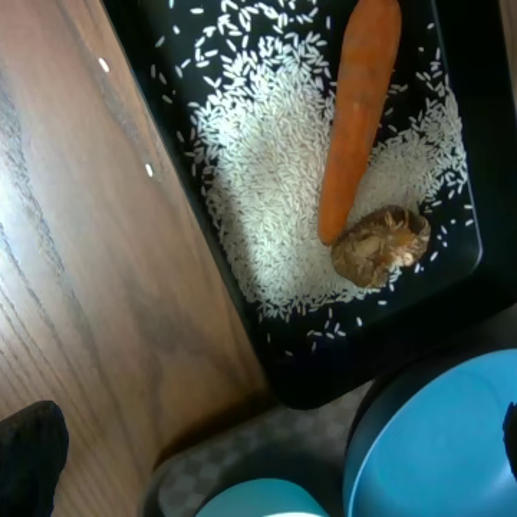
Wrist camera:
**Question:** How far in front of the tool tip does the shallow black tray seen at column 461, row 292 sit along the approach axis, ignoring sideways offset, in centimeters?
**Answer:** approx. 21.3 centimeters

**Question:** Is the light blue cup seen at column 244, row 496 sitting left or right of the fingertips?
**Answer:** left

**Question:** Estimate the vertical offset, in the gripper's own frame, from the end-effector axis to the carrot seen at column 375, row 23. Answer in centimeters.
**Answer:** up by 7.6 centimeters

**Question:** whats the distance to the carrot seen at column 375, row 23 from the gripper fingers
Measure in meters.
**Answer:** approx. 0.212 meters

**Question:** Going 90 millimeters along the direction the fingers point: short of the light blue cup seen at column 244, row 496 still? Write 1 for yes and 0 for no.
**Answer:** 1

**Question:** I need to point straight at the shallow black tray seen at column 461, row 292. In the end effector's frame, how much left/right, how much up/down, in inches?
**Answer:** right by 4.8 inches, down by 3.6 inches

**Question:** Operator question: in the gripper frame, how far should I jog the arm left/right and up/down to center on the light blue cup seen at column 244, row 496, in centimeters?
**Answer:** left by 2.8 centimeters, down by 19.8 centimeters

